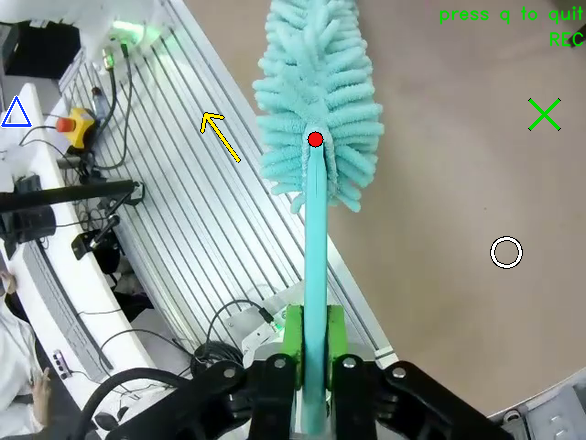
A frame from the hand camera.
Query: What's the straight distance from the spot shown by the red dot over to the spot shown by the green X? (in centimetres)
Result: 32.0 centimetres
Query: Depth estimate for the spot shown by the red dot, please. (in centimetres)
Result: 14.4 centimetres
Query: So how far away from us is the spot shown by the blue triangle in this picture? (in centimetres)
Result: 67.0 centimetres
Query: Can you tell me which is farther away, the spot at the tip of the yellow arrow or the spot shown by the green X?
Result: the spot at the tip of the yellow arrow
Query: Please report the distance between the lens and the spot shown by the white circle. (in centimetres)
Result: 32.7 centimetres
